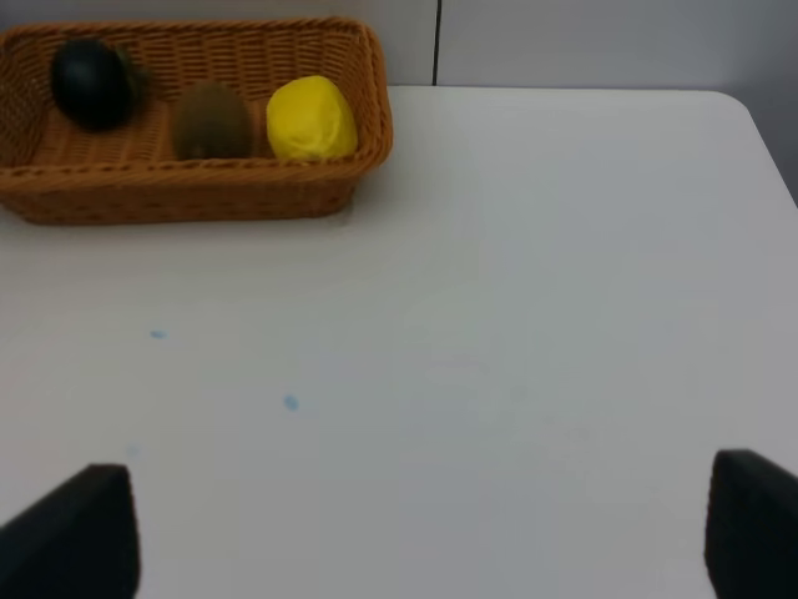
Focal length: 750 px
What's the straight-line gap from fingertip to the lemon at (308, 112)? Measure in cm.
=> 38.1 centimeters.
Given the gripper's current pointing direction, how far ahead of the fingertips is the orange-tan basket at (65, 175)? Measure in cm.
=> Roughly 31.8 centimeters ahead of the tips.
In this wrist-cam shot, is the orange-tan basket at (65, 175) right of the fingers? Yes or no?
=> No.
